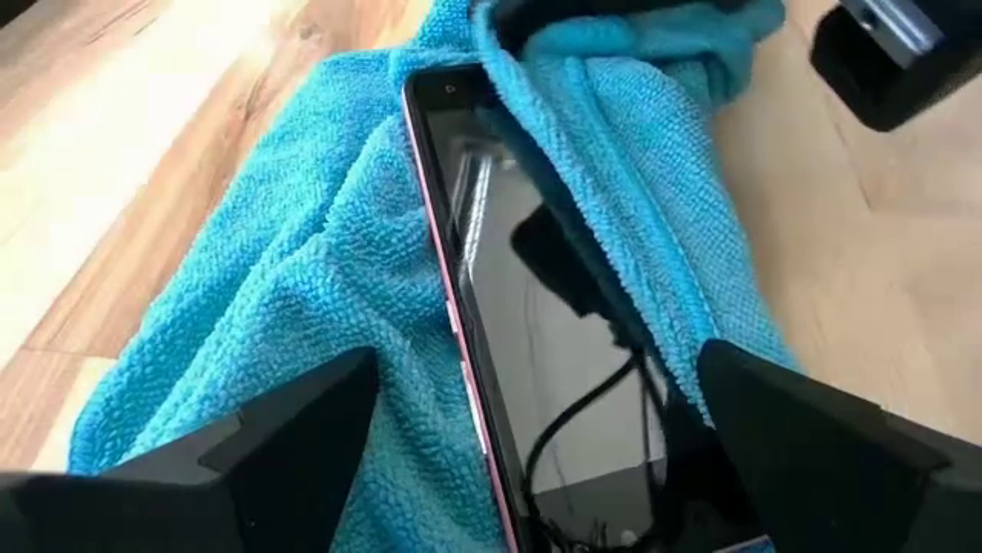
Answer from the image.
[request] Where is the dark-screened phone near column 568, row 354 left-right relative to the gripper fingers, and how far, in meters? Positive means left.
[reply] -0.006
